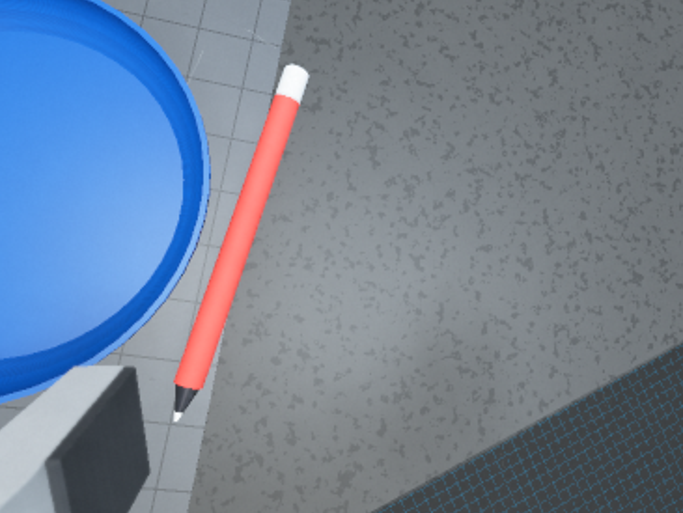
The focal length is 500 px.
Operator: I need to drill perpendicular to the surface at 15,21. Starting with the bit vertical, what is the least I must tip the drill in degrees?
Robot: 42
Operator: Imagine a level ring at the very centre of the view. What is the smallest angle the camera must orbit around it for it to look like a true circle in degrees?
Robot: 7
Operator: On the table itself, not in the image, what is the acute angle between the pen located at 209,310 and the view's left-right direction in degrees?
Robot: 73
